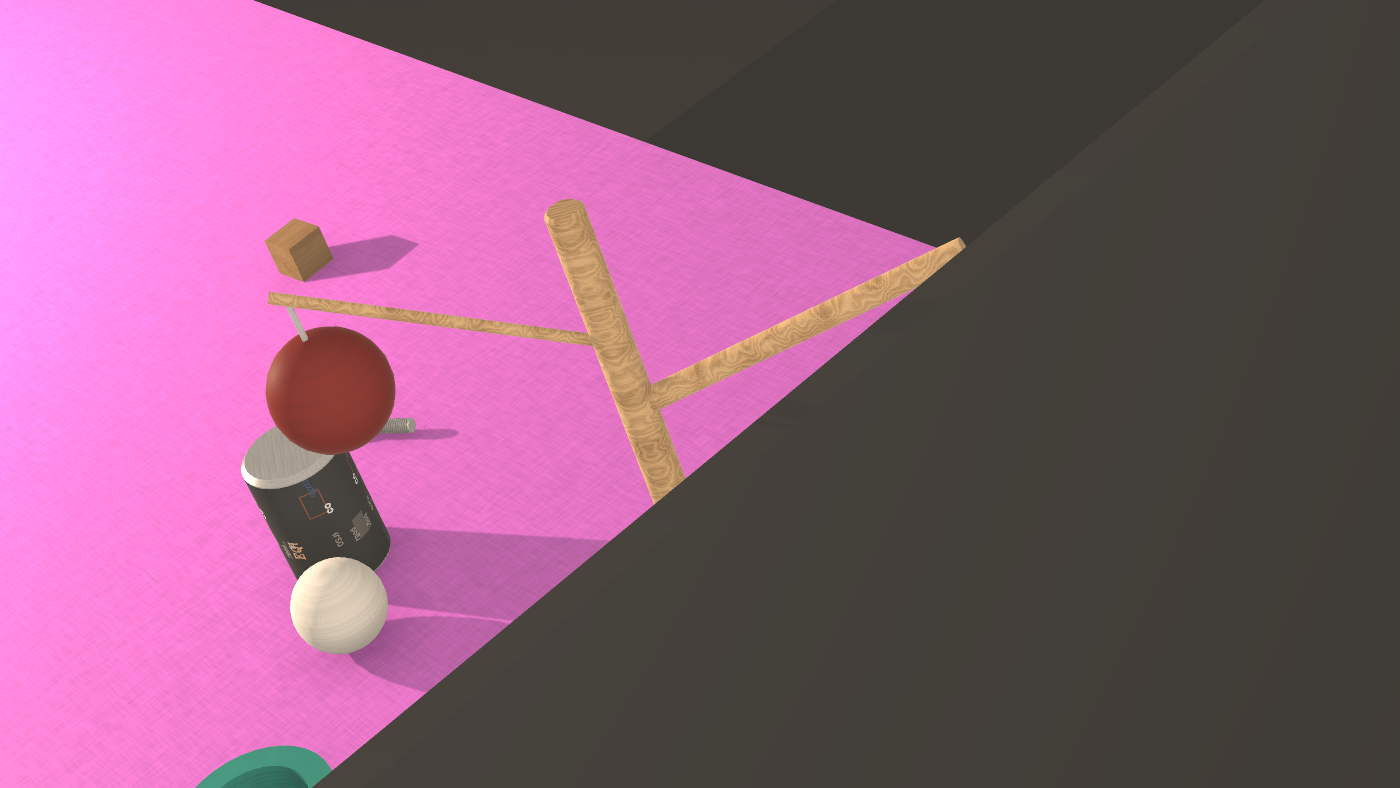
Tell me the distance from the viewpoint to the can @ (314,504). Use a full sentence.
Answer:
In camera coordinates, the can @ (314,504) has a depth of 1.59 m.
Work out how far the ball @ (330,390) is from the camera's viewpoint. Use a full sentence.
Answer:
In this image, the depth of the ball @ (330,390) is roughly 1.15 m.
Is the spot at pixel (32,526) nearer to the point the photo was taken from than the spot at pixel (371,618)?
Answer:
Nope
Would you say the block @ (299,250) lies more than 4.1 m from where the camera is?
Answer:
Nope
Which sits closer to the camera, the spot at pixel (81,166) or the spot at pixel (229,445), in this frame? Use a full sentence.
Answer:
Weighing the spot at pixel (81,166) against the spot at pixel (229,445) for camera distance, the nearer is the spot at pixel (229,445).
